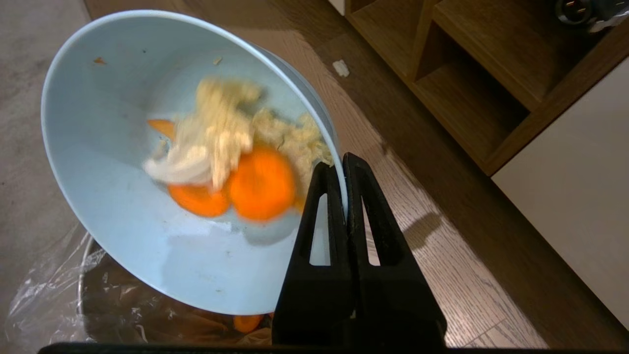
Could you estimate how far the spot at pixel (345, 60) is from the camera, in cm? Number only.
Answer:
72.1
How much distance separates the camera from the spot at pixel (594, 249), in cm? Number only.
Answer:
35.6
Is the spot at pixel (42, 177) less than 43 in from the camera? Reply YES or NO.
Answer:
YES
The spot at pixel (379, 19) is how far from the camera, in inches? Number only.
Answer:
22.1
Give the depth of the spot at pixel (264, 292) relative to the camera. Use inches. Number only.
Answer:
5.9
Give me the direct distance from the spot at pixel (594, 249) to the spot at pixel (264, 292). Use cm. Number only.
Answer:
40.0
